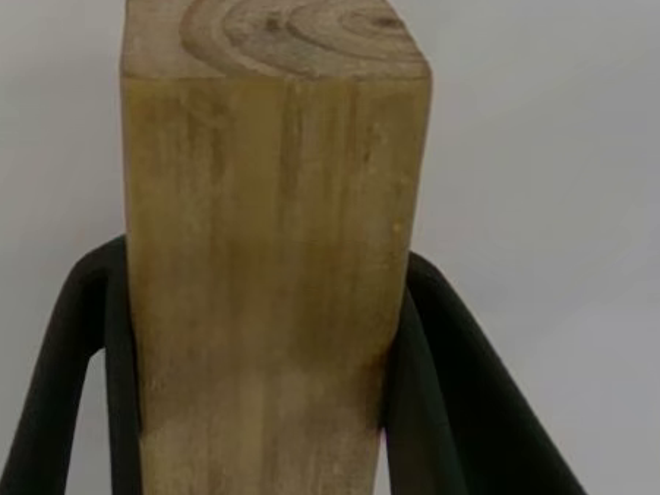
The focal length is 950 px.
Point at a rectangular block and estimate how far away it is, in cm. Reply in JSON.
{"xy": [272, 73], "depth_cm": 8.8}
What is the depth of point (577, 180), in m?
0.168
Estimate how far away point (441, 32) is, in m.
0.156
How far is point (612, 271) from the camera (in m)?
0.176
